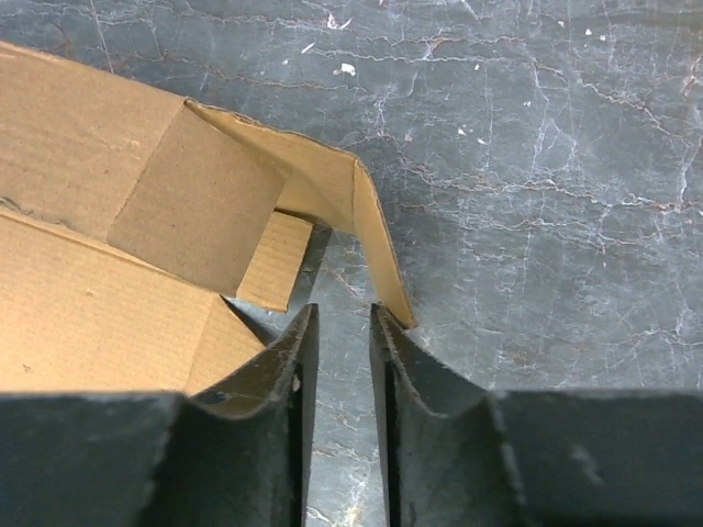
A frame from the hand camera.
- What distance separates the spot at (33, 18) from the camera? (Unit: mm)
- 225 mm or so.
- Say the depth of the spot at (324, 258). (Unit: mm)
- The spot at (324, 258) sits about 212 mm away.
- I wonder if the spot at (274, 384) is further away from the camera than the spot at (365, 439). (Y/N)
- N
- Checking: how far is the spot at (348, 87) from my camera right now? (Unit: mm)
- Depth: 213 mm.
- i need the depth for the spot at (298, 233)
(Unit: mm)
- I'd say 200 mm.
